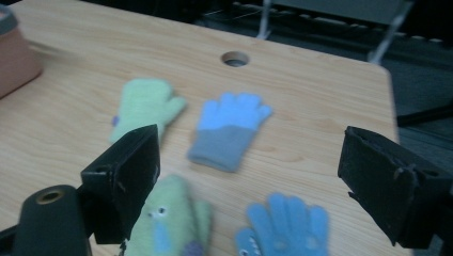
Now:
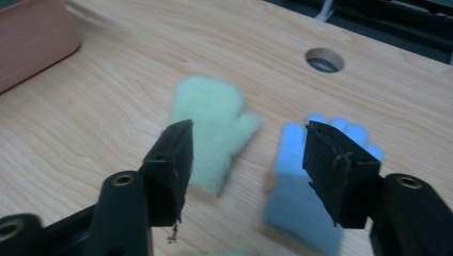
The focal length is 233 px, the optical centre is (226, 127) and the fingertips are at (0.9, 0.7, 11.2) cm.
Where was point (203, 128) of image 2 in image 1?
[143, 109]
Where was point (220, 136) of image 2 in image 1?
[155, 112]
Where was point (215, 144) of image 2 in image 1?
[151, 117]
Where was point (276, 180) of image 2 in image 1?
[197, 134]
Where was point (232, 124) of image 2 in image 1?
[164, 104]
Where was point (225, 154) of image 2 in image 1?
[159, 122]
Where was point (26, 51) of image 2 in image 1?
out of view
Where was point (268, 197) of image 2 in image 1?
[191, 144]
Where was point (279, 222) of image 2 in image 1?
[197, 154]
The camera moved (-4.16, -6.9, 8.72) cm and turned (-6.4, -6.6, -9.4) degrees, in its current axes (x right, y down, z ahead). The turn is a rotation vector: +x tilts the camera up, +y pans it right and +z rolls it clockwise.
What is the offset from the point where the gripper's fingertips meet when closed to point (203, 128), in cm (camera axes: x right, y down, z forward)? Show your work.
Same point in image 1: (143, 109)
Lens distortion: small
Corrected for the turn = (143, 109) rotated by (6.4, 6.6, 9.4) degrees = (177, 73)
Disparity in y = 73 − 128 = -55 px
Pixels from centre = 73 − 127 = -54 px
Depth = (focal length × move down − pixels from centre × move ahead) ÷ disparity = (233 × (-6.9) − (-54) × 8.72) ÷ (-55) = (-1607.7 − (-470.88)) ÷ (-55) = -1136.82 ÷ (-55) = 20.7 cm
Right of the camera = (x − centre x) × depth ÷ focal length = (203 − 226) × 20.7 ÷ 233 = -2.0 cm
Down from the camera = (y − centre y) × depth ÷ focal length = (128 − 127) × 20.7 ÷ 233 = 0.1 cm
From the fingertips = (right, down, depth) − fingertips = (-2.0, 0.1, 20.7) − (0.9, 0.7, 11.2) = (-2.9, -0.6, 9.5) cm
Between the fingers? no
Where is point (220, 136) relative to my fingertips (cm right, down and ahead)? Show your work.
Same point in image 1: (155, 112)
Lens distortion: small
Corrected for the turn = (155, 112) rotated by (6.4, 6.6, 9.4) degrees = (188, 77)
Disparity in y = 77 − 136 = -59 px
Pixels from centre = 77 − 127 = -50 px
Depth = (focal length × move down − pixels from centre × move ahead) ÷ disparity = (233 × (-6.9) − (-50) × 8.72) ÷ (-59) = (-1607.7 − (-436)) ÷ (-59) = -1171.7 ÷ (-59) = 19.9 cm
Right of the camera = (x − centre x) × depth ÷ focal length = (220 − 226) × 19.9 ÷ 233 = -0.5 cm
Down from the camera = (y − centre y) × depth ÷ focal length = (136 − 127) × 19.9 ÷ 233 = 0.8 cm
From the fingertips = (right, down, depth) − fingertips = (-0.5, 0.8, 19.9) − (0.9, 0.7, 11.2) = (-1.4, 0.1, 8.7) cm
Between the fingers? no
